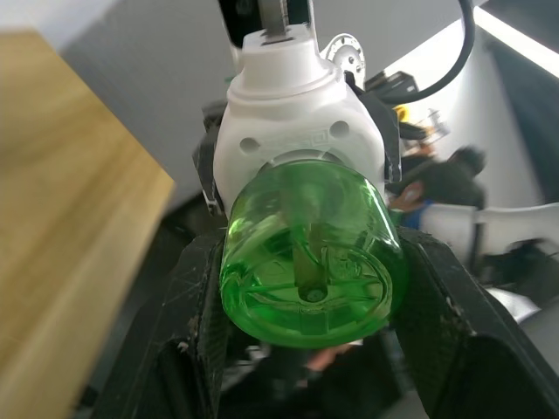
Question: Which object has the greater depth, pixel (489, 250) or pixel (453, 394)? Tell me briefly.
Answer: For pixel (489, 250) versus pixel (453, 394), the deeper object is pixel (489, 250).

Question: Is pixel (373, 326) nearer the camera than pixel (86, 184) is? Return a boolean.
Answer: True

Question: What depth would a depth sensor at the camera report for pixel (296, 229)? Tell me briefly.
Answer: Looking through the camera, pixel (296, 229) is about 6.8 cm away.

